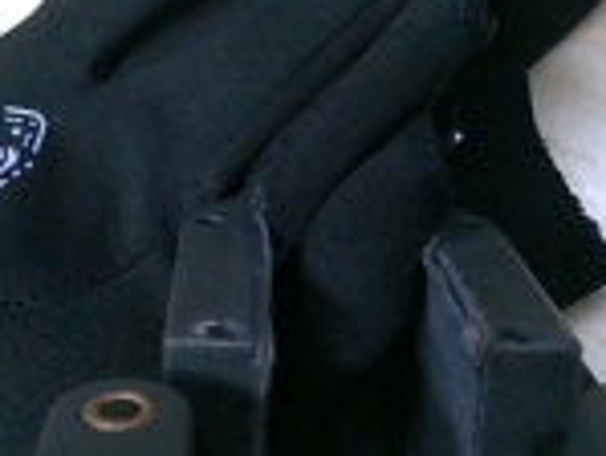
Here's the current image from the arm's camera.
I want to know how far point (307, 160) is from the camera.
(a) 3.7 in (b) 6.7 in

(a) 3.7 in

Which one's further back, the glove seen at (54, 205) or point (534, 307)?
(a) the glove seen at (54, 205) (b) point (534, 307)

(a) the glove seen at (54, 205)

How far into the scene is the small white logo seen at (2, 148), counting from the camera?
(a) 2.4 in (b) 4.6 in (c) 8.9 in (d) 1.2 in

(b) 4.6 in

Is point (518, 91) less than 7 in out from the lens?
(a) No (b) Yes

(b) Yes

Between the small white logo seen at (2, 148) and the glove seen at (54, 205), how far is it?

0.5 in

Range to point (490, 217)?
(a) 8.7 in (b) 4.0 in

(b) 4.0 in

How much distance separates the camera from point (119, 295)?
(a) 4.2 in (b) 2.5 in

(a) 4.2 in

